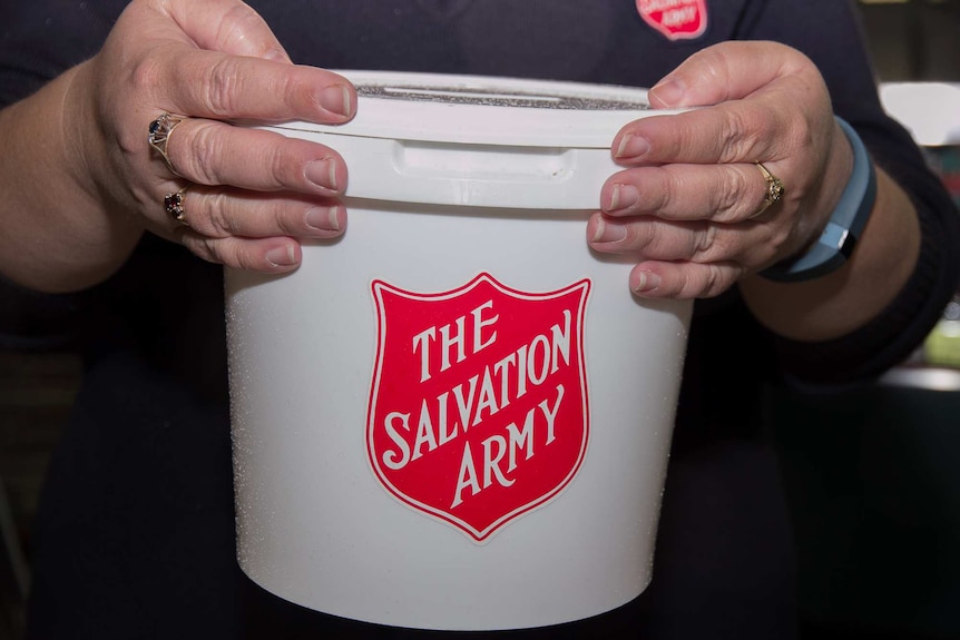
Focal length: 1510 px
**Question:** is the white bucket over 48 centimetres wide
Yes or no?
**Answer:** no

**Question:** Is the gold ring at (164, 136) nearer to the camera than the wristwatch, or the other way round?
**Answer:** the gold ring

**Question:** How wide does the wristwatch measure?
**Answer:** 1.5 centimetres

